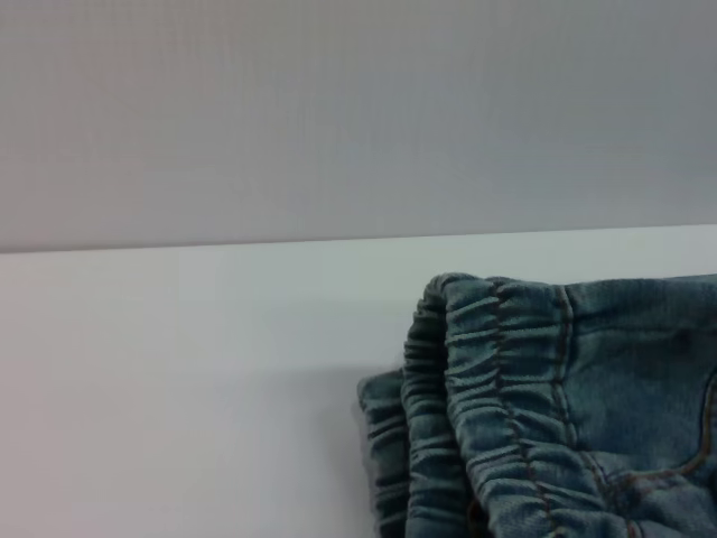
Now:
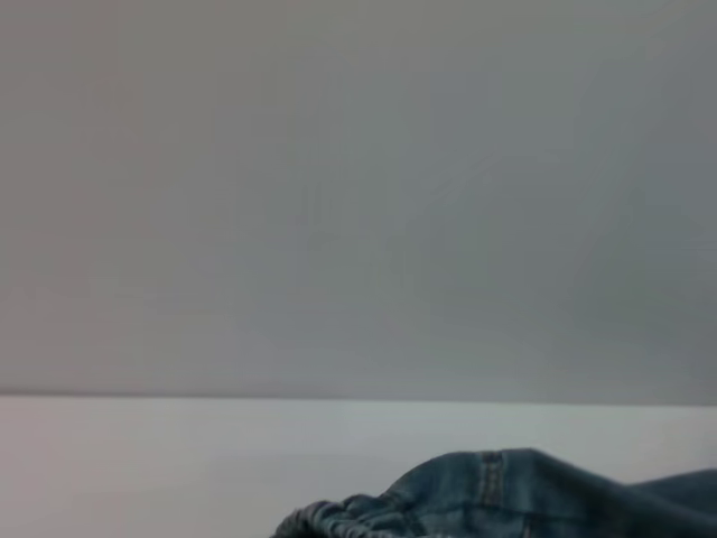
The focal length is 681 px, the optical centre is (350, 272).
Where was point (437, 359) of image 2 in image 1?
[524, 182]
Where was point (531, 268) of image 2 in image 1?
[661, 39]
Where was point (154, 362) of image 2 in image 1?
[156, 209]
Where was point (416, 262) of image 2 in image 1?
[498, 41]
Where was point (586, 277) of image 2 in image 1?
out of view
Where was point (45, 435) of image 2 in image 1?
[29, 307]
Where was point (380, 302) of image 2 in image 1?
[448, 105]
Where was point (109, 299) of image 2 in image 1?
[81, 124]
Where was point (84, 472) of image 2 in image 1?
[81, 349]
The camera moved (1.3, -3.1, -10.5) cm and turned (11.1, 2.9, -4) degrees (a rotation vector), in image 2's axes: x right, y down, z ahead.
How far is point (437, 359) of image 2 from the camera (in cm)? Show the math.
Match in image 1: (524, 182)
Lens distortion: small
With the camera's turn undone = (524, 182) rotated by (-11.1, -2.9, 4) degrees = (488, 326)
Shift in x = 488 - 437 = 51 px
Pixels from centre = 488 - 350 = 138 px
Depth = (focal length * move right - pixels from centre * move ahead) / shift = (681 * 1.3 - 138 * (-10.5)) / 51 = (885.3 - (-1449)) / 51 = 2334.3 / 51 = 45.8 cm
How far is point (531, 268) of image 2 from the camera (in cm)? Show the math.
Match in image 1: (661, 39)
Lens distortion: small
With the camera's turn undone = (661, 39) rotated by (-11.1, -2.9, 4) degrees = (618, 201)
Shift in x = 618 - 531 = 87 px
Pixels from centre = 618 - 350 = 268 px
Depth = (focal length * move right - pixels from centre * move ahead) / shift = (681 * 1.3 - 268 * (-10.5)) / 87 = (885.3 - (-2814)) / 87 = 3699.3 / 87 = 42.5 cm
